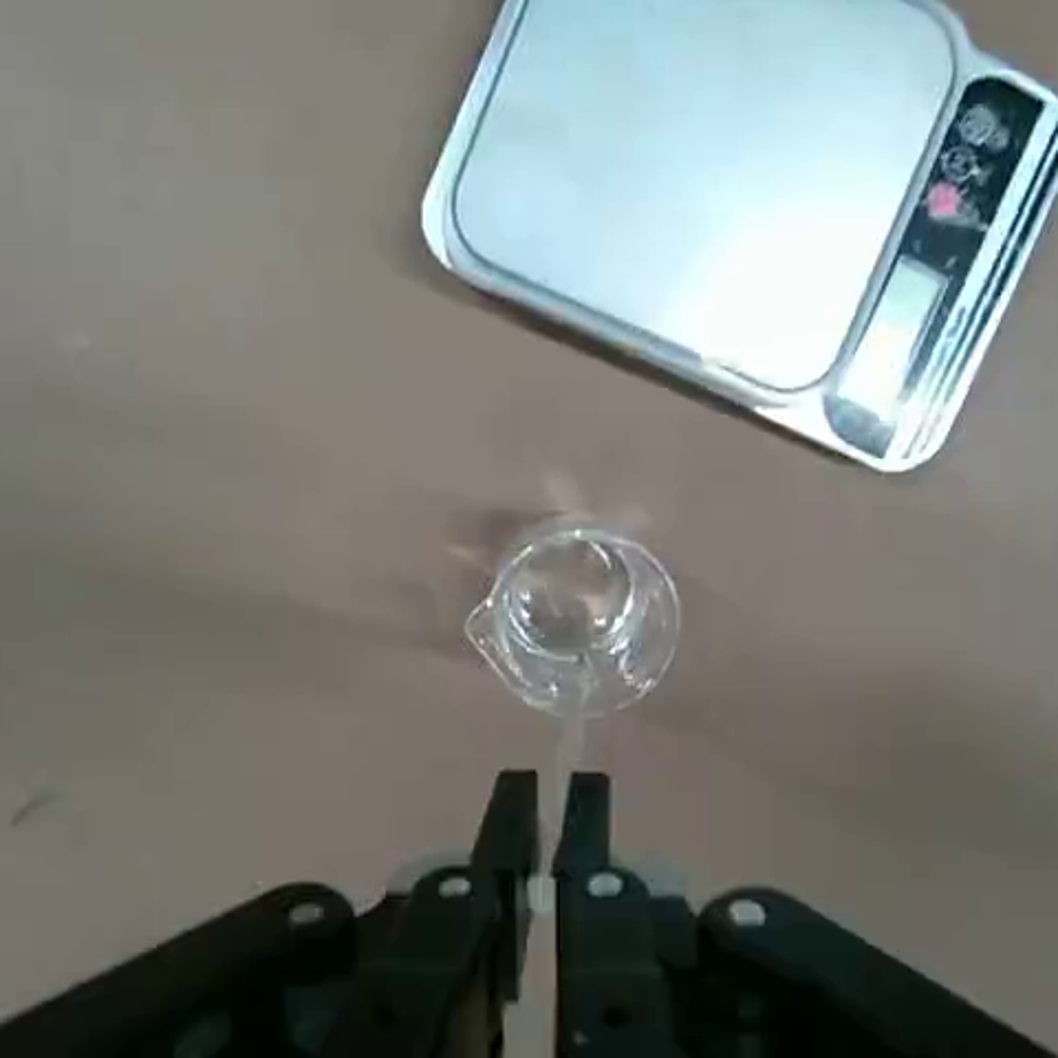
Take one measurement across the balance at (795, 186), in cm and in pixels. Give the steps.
Physical size ≈ 20.0 cm
Edge pixels: (487, 45), (1012, 286)
Apparent size = √((1012 − 487)² + (286 − 45)²) = 578 px
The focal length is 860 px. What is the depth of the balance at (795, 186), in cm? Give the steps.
Distance = focal length × physical size ÷ apparent size = 860 × 20.0 ÷ 578 = 29.8 cm
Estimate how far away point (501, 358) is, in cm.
31.3
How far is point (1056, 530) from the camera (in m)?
0.347
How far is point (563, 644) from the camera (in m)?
0.330
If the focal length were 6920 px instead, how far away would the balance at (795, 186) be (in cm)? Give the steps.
Distance = focal length × physical size ÷ apparent size = 6920 × 20.0 ÷ 578 = 239.4 cm
